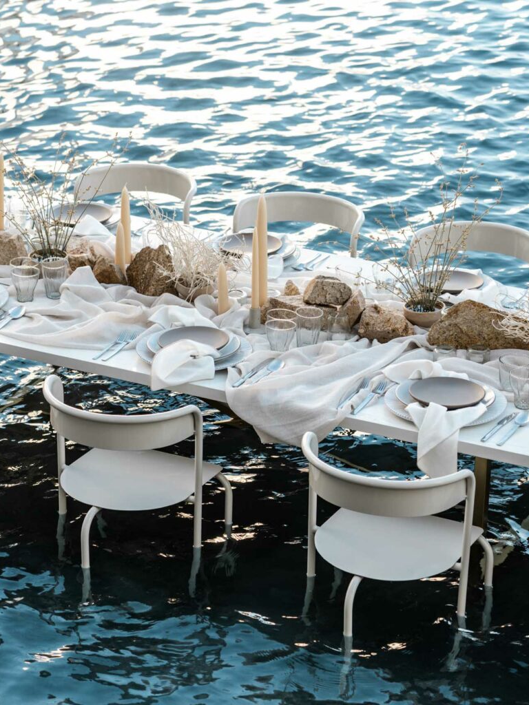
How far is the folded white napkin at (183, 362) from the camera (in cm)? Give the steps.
Edge pixels: (150, 370), (218, 354)
True span ≈ 26.2 cm
Span in the image = sqrt((218 - 150)^2 + (370 - 354)^2) = 70 px
Focal length ≈ 1190 px
Distance = focal length * true span / span in the image = 1190 * 26.2 / 70 = 445.4 cm
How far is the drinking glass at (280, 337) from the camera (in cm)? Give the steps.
Edge pixels: (280, 319), (280, 351)
True span ≈ 12.7 cm
Span in the image = 351 - 319 = 32 px
Distance = focal length * true span / span in the image = 1190 * 12.7 / 32 = 472.3 cm
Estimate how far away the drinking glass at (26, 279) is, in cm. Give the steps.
Edge pixels: (22, 256), (29, 301)
True span ≈ 19.7 cm
Span in the image = sqrt((29 - 22)^2 + (301 - 256)^2) = 46 px
Distance = focal length * true span / span in the image = 1190 * 19.7 / 46 = 509.6 cm
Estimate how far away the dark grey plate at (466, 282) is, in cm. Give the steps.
Edge pixels: (445, 282), (484, 282)
True span ≈ 17.2 cm
Span in the image = 484 - 445 = 39 px
Distance = focal length * true span / span in the image = 1190 * 17.2 / 39 = 524.8 cm
